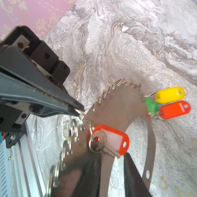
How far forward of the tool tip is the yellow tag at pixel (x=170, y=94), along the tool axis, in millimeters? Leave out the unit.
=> 102
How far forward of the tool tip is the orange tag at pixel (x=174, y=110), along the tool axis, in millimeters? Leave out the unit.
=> 85
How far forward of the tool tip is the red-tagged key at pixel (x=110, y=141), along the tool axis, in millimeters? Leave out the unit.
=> 9
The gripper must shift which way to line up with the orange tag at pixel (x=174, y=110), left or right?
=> right
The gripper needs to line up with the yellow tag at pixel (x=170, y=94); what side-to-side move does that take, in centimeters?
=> 10.0 right
